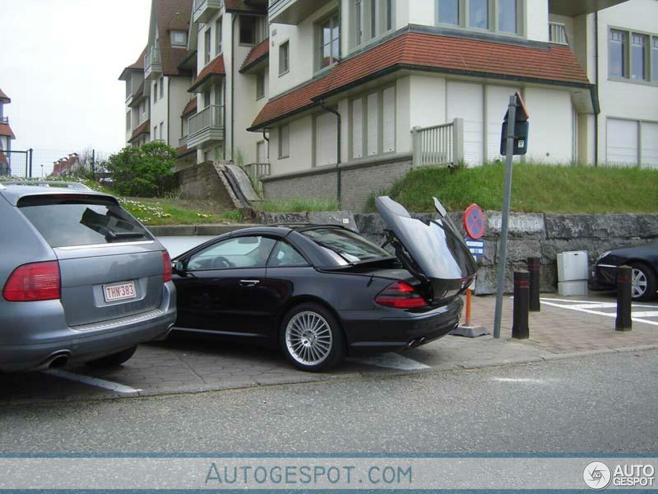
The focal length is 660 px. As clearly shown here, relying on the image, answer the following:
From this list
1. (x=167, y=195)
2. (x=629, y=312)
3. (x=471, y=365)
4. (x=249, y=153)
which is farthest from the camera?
(x=249, y=153)

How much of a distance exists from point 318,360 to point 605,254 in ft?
26.9

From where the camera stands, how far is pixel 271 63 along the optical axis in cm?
2508

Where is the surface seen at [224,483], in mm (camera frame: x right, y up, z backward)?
(-608, -1381, -3852)

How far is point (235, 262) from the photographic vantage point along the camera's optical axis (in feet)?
23.5

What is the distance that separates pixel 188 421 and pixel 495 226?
9045 millimetres

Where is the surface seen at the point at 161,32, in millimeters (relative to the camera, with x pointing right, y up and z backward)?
(-10515, 13413, -41281)

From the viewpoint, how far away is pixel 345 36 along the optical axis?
19375 mm

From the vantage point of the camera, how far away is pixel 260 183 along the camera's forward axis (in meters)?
23.9

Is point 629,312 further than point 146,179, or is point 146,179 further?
point 146,179

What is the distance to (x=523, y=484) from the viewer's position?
3838 millimetres

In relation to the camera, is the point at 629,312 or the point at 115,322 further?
the point at 629,312

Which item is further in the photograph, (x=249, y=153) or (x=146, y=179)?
(x=249, y=153)

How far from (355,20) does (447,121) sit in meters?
4.59

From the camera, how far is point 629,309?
29.5 ft

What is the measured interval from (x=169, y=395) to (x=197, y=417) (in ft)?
2.31

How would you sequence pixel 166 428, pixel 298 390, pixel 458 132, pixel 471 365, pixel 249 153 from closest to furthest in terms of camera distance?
pixel 166 428 < pixel 298 390 < pixel 471 365 < pixel 458 132 < pixel 249 153

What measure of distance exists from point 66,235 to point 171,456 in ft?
6.66

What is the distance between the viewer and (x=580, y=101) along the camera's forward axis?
64.8ft

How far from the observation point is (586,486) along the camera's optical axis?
3863 millimetres

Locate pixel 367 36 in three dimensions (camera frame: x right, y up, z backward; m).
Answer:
(1.09, 5.92, -18.53)

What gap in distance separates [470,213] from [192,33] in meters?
32.1

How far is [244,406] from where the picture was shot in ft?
17.8
